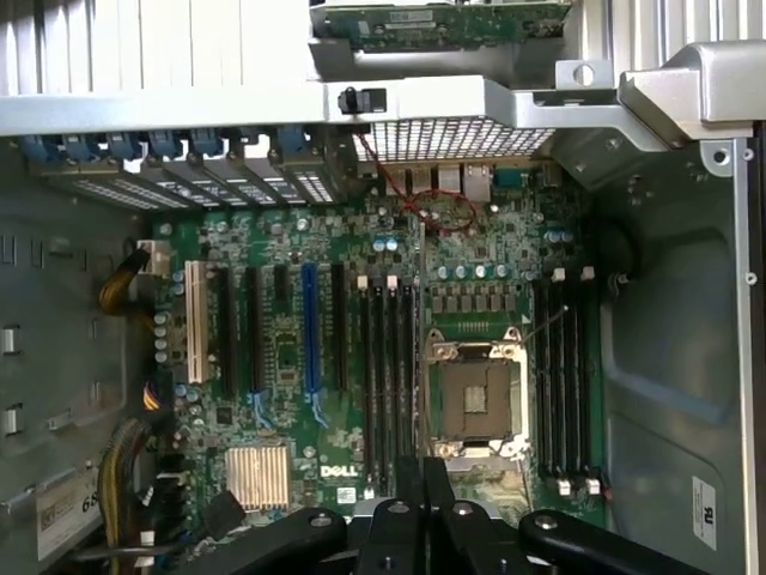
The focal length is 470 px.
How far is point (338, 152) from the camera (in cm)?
27.5
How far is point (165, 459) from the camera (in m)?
0.341
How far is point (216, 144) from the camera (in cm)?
22.3
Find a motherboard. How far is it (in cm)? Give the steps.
Position in the image: (336, 340)
Endpoints: (154, 354), (597, 342)
Span in pixels = √((597 - 154)² + (354 - 342)²) = 443 px
Physical span ≈ 31.8 cm
Depth = focal length × physical span / span in pixels = 470 × 31.8 / 443 = 33.7 cm
